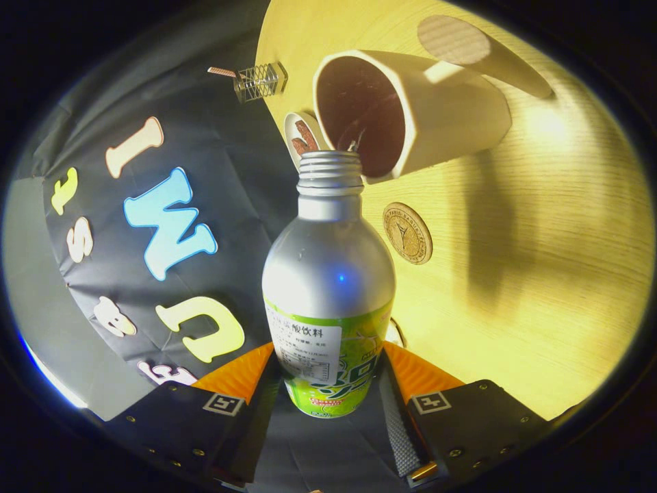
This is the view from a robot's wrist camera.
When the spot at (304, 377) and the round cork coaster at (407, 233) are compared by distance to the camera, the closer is the spot at (304, 377).
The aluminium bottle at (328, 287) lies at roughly 82 millimetres from the camera.
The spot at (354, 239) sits 89 millimetres from the camera.
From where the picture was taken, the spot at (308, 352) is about 92 millimetres away.
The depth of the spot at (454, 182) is 182 millimetres.
